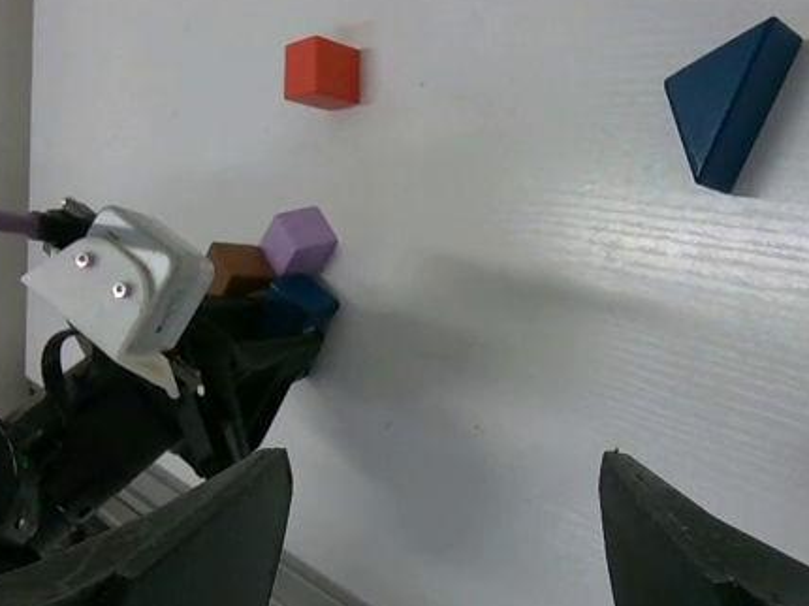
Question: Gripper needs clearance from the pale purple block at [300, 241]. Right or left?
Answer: right

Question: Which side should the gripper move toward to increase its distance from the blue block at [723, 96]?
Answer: left

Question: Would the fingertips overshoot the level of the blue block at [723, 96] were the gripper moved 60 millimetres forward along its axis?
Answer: No

